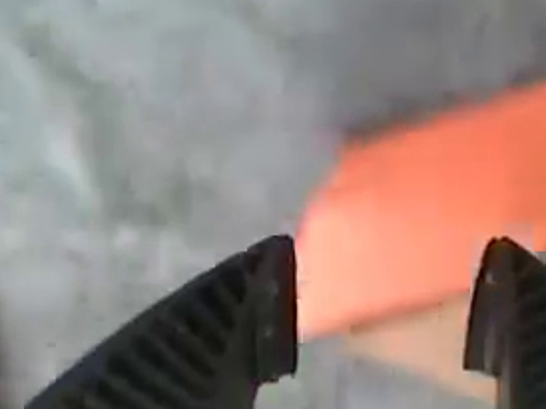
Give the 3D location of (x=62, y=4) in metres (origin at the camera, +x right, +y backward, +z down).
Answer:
(-0.034, -0.146, -0.032)

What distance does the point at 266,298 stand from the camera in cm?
11.5

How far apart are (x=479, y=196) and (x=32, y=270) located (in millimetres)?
78

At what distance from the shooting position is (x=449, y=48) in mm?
139

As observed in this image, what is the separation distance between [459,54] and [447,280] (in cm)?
3.8

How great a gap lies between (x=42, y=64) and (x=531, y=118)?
0.079 m

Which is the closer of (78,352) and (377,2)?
(377,2)

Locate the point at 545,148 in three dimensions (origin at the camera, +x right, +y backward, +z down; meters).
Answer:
(0.043, -0.140, -0.009)

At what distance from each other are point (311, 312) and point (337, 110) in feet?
0.115

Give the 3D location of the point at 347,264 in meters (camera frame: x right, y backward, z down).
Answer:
(0.013, -0.152, 0.010)

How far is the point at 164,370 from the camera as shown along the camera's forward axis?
0.102m

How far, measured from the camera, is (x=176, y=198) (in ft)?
0.507

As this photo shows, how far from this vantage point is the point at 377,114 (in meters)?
0.145

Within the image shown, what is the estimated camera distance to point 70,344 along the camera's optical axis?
16.7cm

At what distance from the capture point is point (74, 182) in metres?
0.156

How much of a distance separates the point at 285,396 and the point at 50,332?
0.043 metres

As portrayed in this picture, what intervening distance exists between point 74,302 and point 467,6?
8.4 centimetres

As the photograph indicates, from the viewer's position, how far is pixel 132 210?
0.156m

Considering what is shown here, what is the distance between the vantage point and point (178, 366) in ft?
0.332
